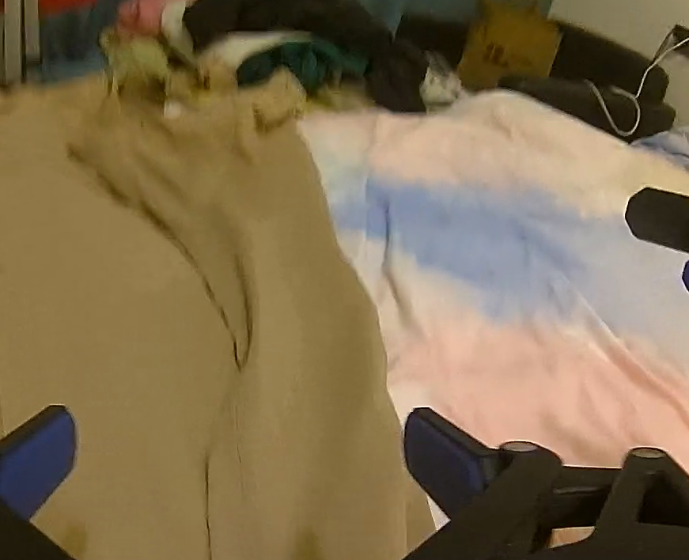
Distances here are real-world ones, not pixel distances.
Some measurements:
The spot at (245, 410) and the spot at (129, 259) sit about 15 cm from each other.
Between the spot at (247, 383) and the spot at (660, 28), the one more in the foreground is the spot at (247, 383).
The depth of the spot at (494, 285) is 52 cm.
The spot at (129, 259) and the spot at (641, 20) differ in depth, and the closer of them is the spot at (129, 259).
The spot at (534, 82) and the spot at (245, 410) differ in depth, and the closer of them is the spot at (245, 410).
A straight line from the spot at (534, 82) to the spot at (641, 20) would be 75 cm long.
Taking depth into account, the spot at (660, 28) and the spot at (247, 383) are 185 cm apart.
